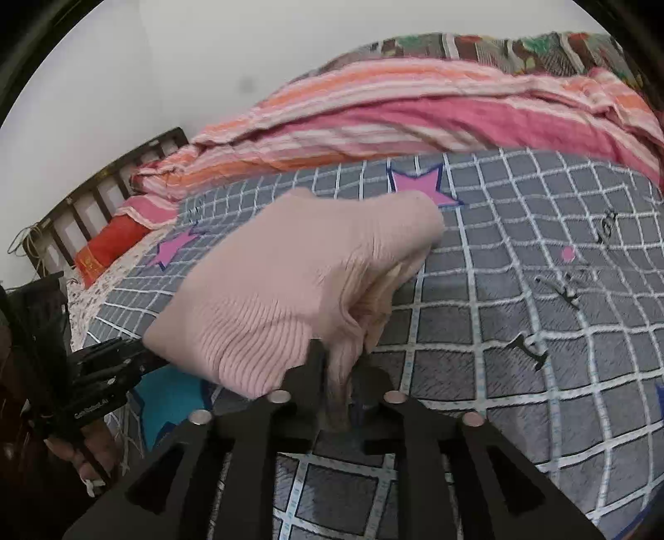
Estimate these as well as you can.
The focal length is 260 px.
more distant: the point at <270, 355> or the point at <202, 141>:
the point at <202, 141>
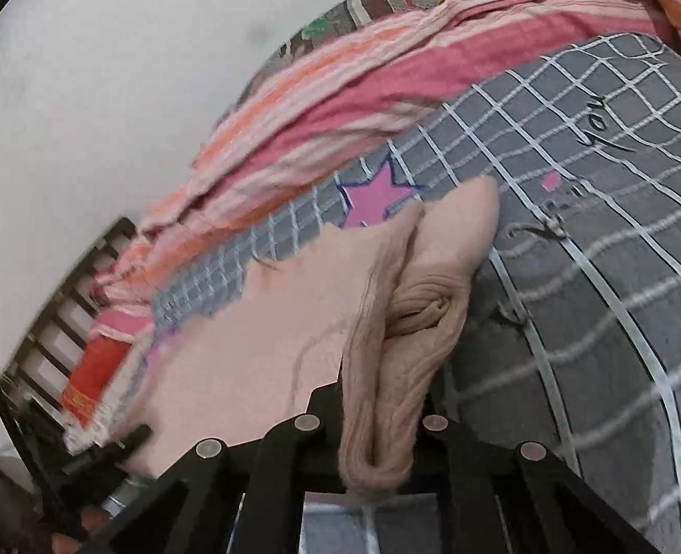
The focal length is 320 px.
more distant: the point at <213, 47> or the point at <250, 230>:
the point at <213, 47>
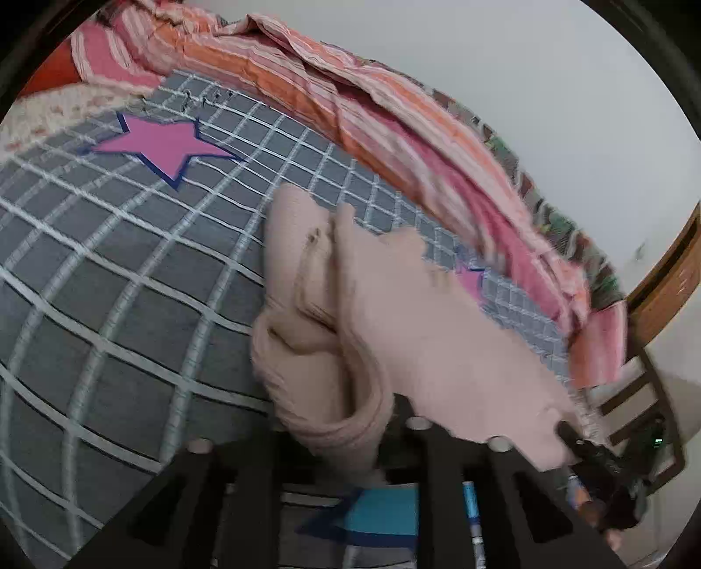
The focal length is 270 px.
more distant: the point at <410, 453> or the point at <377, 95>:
the point at <377, 95>
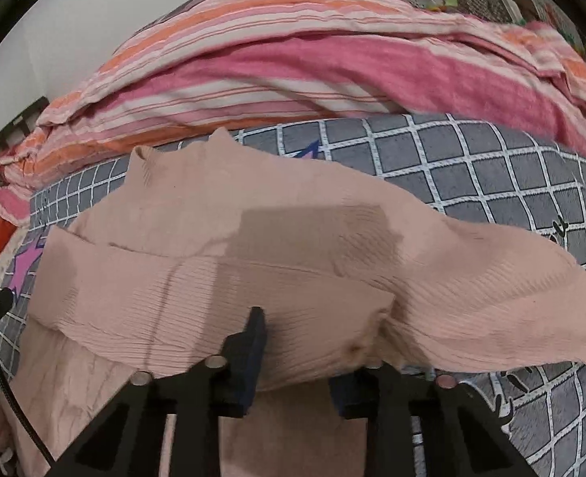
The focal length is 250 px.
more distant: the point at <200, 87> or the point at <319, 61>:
the point at <200, 87>
